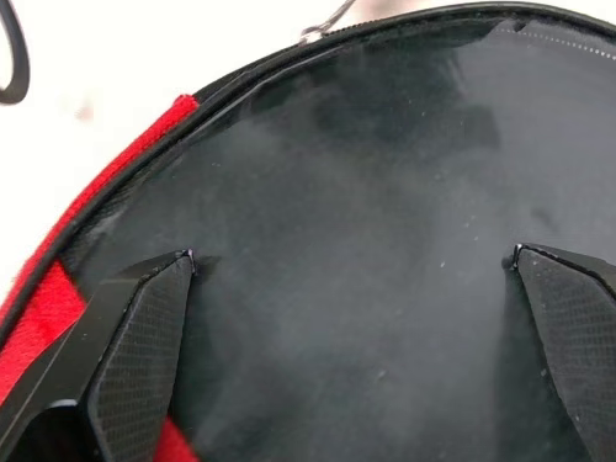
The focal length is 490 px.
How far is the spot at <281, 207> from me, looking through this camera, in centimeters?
roughly 10.7 cm
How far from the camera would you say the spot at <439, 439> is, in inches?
roughly 3.5 in
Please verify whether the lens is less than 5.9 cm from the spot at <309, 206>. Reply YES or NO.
NO
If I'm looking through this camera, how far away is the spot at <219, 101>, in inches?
roughly 4.4 in
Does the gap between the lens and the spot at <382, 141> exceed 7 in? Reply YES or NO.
NO
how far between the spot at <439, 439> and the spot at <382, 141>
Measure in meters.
roughly 0.065 m
